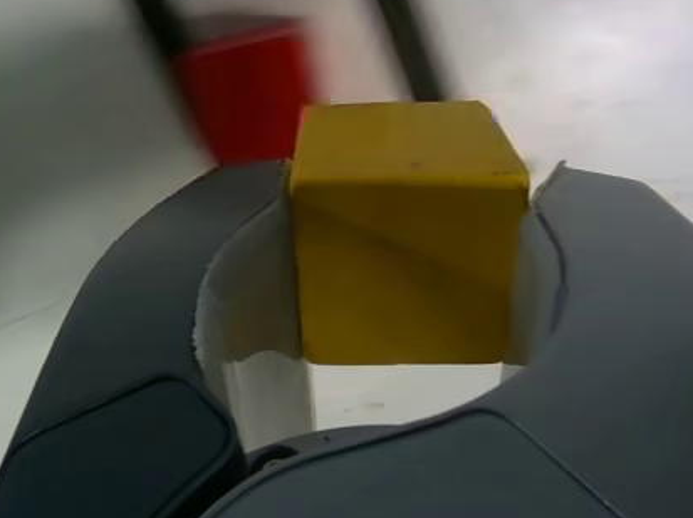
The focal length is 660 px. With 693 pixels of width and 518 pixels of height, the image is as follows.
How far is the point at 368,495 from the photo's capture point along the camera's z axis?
0.059m

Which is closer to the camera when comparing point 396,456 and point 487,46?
point 396,456

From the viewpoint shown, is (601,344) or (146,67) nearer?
(601,344)

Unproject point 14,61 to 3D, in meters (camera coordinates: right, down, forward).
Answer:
(-0.125, -0.075, 0.235)

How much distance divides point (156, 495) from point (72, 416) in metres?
0.015

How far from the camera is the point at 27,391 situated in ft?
0.989

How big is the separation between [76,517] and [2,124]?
22.8 cm

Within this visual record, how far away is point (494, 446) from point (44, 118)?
23.7 centimetres

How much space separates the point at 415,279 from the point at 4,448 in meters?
0.289

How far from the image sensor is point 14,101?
0.792 ft

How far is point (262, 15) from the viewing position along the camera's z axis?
9.10 inches

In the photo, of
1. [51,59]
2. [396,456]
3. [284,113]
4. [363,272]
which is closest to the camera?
[396,456]

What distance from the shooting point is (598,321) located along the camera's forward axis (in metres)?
0.074

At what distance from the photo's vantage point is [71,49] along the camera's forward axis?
0.234m

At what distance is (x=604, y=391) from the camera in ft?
0.218

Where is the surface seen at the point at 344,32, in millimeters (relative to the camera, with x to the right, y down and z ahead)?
(-1, -82, 235)

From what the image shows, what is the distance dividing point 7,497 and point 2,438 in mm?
293

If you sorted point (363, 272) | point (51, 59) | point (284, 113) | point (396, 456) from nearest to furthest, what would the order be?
point (396, 456) < point (363, 272) < point (284, 113) < point (51, 59)

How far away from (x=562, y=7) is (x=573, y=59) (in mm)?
19

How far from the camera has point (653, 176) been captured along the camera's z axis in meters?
0.262

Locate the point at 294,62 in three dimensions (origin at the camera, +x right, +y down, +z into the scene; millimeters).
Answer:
(-16, -61, 201)

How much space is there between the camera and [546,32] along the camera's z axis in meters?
0.237

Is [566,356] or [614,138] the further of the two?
[614,138]
